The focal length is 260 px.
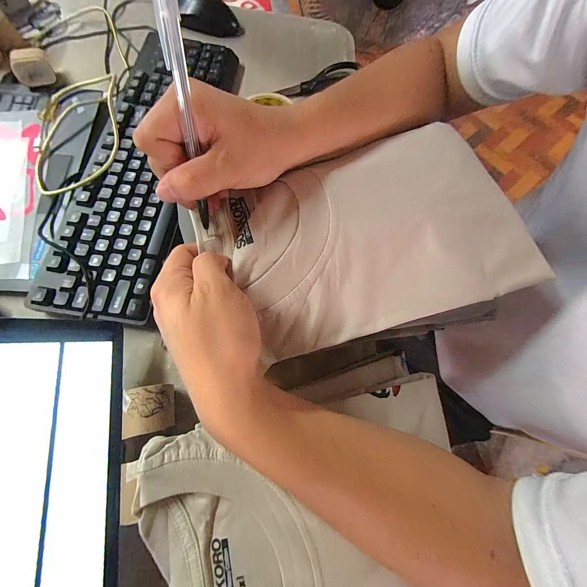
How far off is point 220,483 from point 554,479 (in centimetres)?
24.0

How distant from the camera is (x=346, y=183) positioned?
0.212 meters

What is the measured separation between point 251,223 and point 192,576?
269mm

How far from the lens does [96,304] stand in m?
0.279

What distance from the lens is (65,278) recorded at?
282 millimetres

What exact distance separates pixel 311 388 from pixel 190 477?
4.92 inches

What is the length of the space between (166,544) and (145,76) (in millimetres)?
540

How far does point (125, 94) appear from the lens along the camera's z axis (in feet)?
1.166

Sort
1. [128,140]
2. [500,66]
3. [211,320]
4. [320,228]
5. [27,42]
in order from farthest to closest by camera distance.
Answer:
[27,42], [128,140], [500,66], [320,228], [211,320]

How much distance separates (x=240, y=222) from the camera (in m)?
0.215

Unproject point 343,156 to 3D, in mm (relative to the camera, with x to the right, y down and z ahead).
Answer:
(48, -130, 247)

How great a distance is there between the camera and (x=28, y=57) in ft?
1.140

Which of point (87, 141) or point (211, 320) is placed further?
point (87, 141)

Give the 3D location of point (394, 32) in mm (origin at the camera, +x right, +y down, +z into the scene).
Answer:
(591, -1529, 1521)

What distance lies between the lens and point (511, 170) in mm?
244

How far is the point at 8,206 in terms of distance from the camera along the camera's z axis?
0.320 meters

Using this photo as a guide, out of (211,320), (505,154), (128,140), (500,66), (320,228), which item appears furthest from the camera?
(128,140)

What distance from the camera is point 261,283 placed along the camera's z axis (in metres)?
0.193

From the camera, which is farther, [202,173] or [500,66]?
[500,66]

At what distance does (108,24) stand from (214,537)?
0.682 m

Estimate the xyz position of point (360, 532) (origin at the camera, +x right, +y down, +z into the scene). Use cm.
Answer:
(4.0, 14.3, 15.6)

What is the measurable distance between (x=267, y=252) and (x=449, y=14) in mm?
2198

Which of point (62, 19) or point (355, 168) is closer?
point (355, 168)
